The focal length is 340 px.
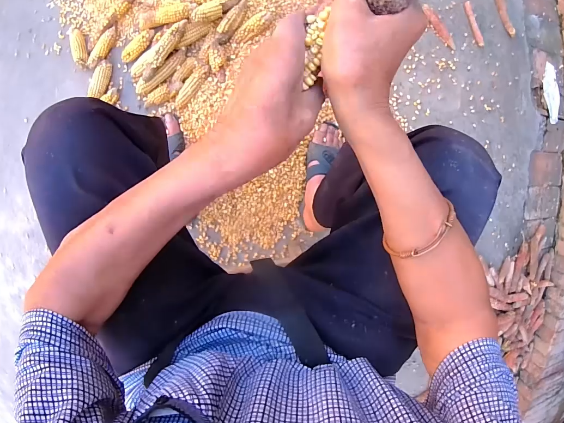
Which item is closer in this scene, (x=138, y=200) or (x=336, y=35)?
(x=336, y=35)

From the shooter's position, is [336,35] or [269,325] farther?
[269,325]

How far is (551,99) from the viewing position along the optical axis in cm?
75.0

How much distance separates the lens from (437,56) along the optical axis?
0.712m

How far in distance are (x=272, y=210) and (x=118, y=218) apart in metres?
0.550

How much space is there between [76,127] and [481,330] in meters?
0.407

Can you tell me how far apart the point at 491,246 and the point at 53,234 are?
101.3 cm

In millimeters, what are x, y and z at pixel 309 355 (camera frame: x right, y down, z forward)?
(26, 160, 349)

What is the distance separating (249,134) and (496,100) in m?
0.848

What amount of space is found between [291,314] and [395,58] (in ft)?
0.958

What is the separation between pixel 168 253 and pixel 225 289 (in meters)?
0.112

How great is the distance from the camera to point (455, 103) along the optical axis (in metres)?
0.747

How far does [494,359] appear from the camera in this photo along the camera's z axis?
232mm

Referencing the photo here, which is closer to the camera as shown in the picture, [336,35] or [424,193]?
[336,35]

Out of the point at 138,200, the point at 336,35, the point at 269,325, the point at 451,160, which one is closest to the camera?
the point at 336,35

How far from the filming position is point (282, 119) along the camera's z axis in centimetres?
22.0

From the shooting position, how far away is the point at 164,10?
591 millimetres

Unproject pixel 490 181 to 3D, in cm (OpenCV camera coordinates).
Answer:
(20.6, -2.8, 28.6)

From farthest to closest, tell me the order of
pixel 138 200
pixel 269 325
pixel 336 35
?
pixel 269 325 > pixel 138 200 > pixel 336 35

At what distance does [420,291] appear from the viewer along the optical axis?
0.281m

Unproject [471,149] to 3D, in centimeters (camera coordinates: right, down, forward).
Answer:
(18.6, -5.9, 28.9)

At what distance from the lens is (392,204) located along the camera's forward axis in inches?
10.17

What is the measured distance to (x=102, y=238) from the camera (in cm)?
22.8
